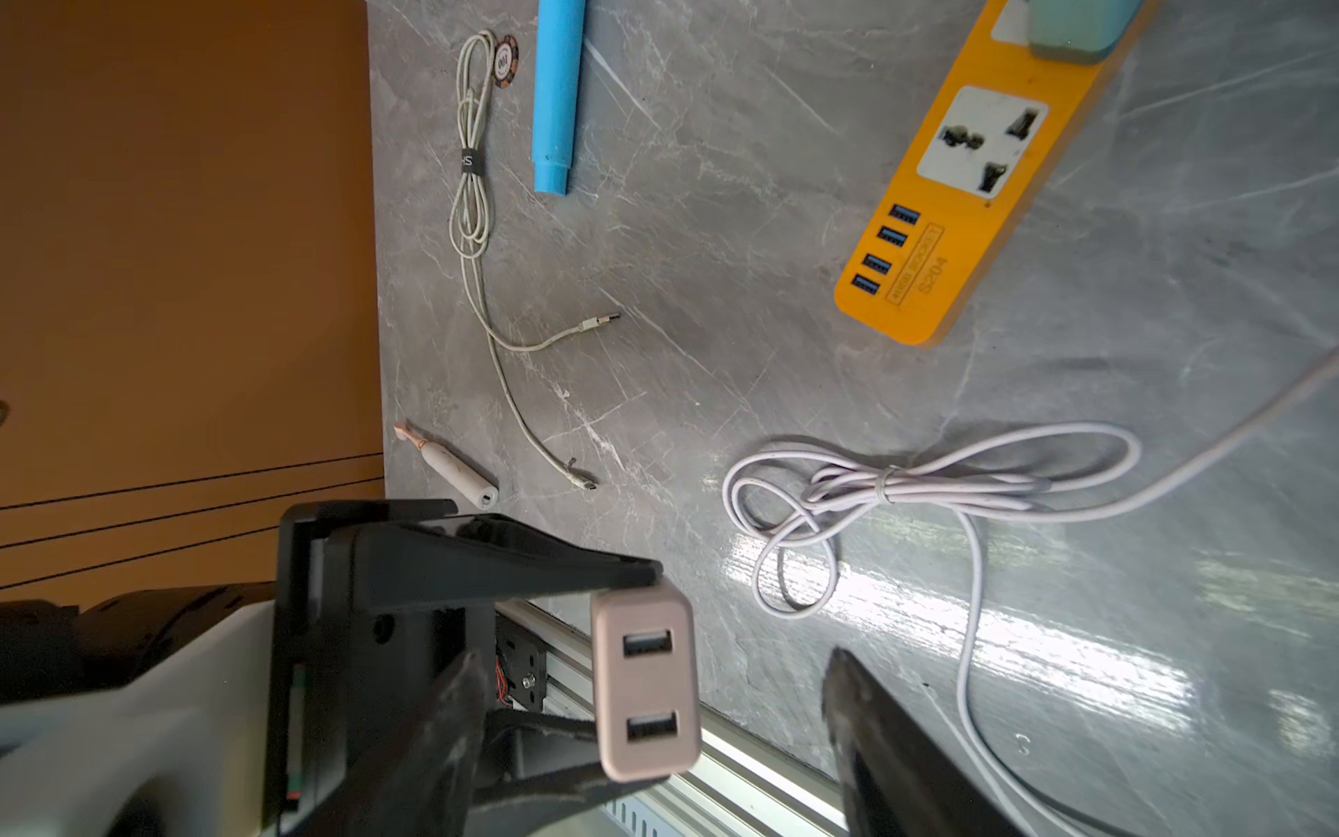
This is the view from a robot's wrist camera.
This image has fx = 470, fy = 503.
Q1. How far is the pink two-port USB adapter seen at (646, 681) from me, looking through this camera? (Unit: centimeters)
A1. Roughly 11.8 centimeters from the viewpoint.

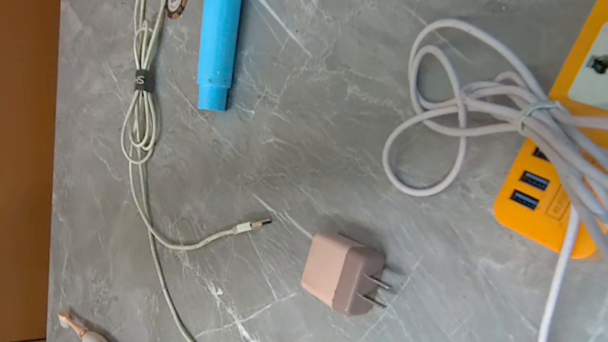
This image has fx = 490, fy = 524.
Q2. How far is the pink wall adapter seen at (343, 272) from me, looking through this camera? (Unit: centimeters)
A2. Roughly 31.6 centimeters from the viewpoint.

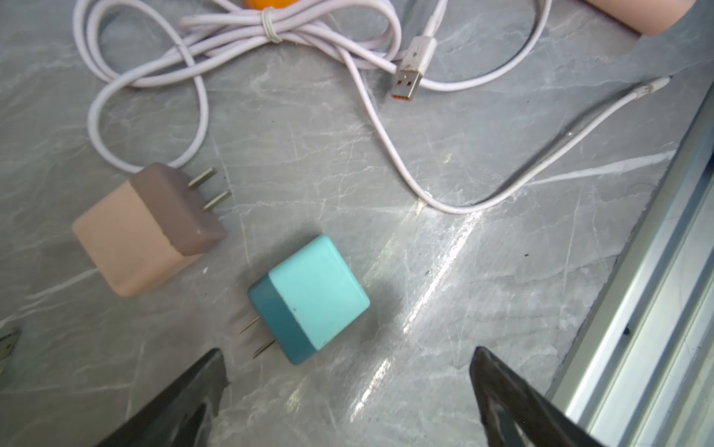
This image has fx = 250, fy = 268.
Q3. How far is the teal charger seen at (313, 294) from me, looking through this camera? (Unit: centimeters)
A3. Roughly 11.7 centimeters from the viewpoint.

